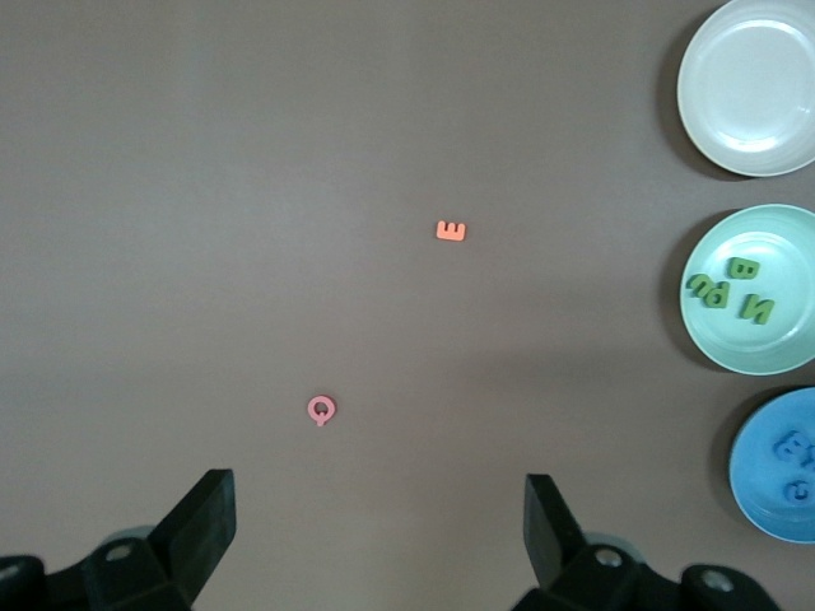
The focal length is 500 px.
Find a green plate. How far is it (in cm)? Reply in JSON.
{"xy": [748, 279], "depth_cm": 58.3}
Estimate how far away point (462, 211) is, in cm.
58.5
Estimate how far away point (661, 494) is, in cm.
62.2
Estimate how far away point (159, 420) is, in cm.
62.3
